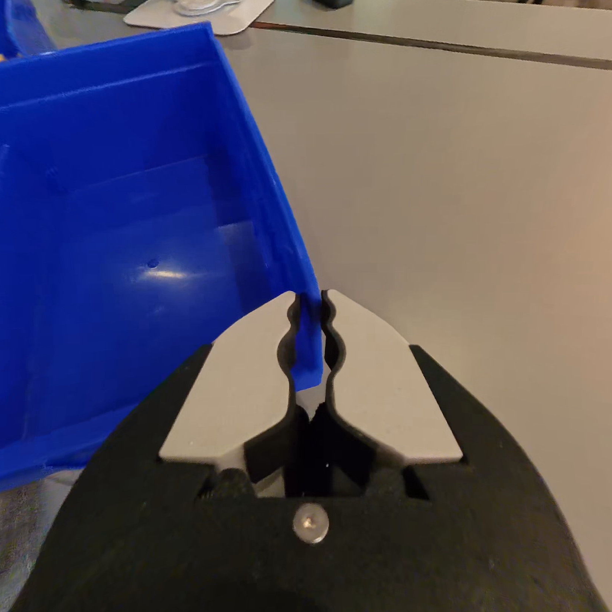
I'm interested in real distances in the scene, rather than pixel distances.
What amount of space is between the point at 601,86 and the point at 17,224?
616mm

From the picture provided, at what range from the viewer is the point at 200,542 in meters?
0.047

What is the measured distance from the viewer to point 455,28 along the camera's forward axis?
1.462 ft

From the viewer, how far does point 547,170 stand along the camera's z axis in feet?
0.951

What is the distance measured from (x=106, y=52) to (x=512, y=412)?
0.398 meters

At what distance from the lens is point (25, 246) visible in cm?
25.1

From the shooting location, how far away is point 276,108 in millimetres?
373

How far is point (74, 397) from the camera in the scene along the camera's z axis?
0.209 m

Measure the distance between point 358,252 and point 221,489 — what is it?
0.224m

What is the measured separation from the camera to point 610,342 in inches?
7.97

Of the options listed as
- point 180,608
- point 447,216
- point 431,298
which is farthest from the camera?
point 447,216

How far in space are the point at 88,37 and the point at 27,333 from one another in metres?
0.555

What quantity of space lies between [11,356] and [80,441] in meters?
0.127

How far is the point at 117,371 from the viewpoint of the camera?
21.5 cm

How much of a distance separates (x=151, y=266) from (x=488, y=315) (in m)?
0.271

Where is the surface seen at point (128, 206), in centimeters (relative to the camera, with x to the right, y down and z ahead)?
(-17.0, -9.5, 29.7)

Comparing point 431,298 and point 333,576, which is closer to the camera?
point 333,576

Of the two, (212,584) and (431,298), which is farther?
(431,298)

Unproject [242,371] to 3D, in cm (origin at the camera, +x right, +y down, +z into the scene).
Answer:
(-1.8, 1.9, 8.5)

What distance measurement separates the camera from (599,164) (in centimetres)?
28.8

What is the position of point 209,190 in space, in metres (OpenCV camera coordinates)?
(-0.093, -0.112, 0.299)

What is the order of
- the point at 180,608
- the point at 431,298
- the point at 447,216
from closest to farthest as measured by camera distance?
1. the point at 180,608
2. the point at 431,298
3. the point at 447,216
